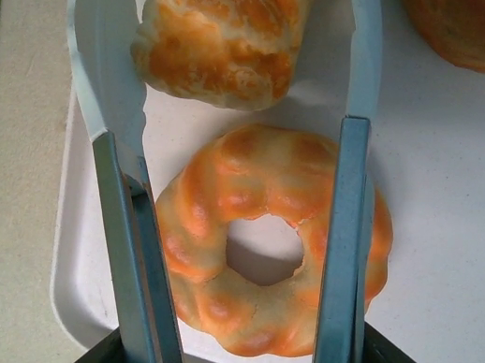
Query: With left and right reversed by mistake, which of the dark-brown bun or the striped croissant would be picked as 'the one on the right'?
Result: the striped croissant
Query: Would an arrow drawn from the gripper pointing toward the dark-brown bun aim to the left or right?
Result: right
